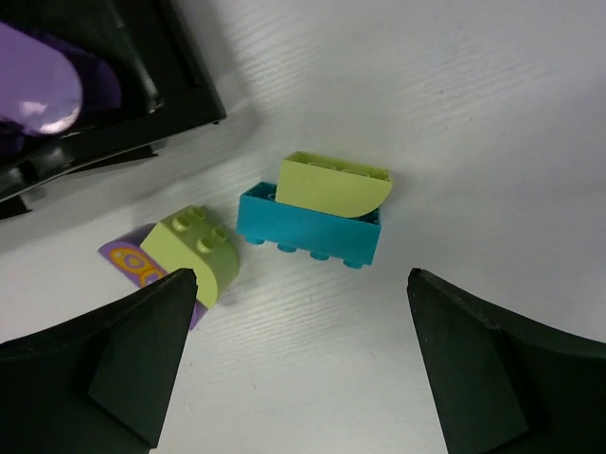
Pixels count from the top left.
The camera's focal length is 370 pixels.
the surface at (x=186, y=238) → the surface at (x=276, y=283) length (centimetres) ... 5.8
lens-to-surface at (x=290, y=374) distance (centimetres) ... 22.6
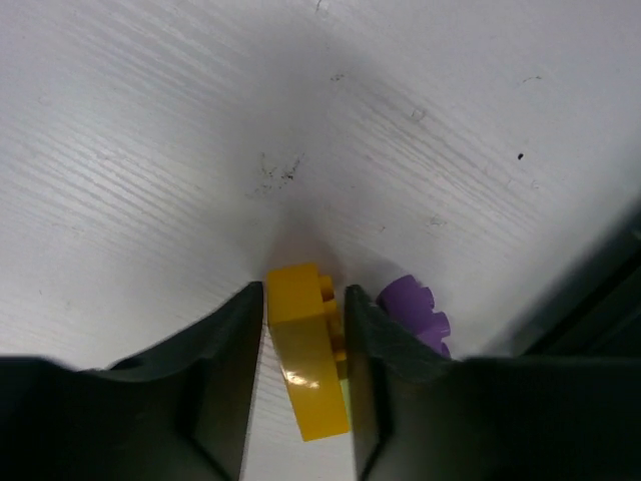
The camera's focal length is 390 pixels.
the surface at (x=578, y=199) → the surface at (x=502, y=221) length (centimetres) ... 3.1
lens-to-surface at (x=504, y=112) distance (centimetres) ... 13.0
